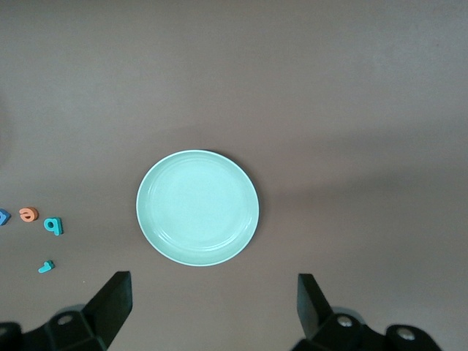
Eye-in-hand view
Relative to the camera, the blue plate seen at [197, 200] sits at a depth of forty-seven centimetres.
